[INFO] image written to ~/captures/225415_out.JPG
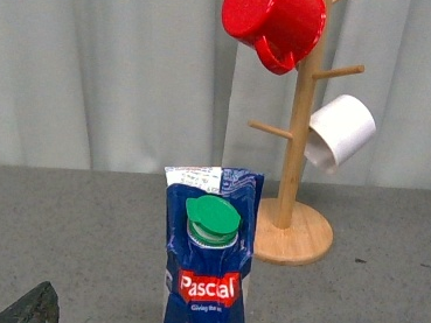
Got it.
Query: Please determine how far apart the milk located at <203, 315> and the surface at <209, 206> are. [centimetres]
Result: 6.6 centimetres.
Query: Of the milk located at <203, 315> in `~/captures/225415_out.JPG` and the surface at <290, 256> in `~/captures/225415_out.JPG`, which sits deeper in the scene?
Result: The surface at <290, 256> in `~/captures/225415_out.JPG`.
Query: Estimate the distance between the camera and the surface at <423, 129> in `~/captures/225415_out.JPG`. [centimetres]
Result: 68.7 centimetres.
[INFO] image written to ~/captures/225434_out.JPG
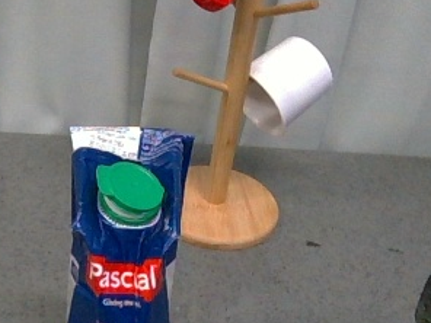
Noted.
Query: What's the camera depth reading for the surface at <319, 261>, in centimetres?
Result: 56.5 centimetres.
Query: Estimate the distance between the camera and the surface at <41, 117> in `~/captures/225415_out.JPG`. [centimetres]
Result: 67.5 centimetres.
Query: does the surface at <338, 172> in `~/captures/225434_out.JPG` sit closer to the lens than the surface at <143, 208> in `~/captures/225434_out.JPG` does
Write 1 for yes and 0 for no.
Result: 0
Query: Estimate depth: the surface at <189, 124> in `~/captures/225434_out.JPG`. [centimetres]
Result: 70.8 centimetres.
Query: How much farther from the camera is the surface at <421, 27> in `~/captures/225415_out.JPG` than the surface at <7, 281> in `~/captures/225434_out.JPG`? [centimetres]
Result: 15.3 centimetres.
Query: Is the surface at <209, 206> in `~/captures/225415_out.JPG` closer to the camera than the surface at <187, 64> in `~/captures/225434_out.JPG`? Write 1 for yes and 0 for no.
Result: 1
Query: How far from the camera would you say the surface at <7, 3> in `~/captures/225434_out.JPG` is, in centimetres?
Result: 61.9 centimetres.
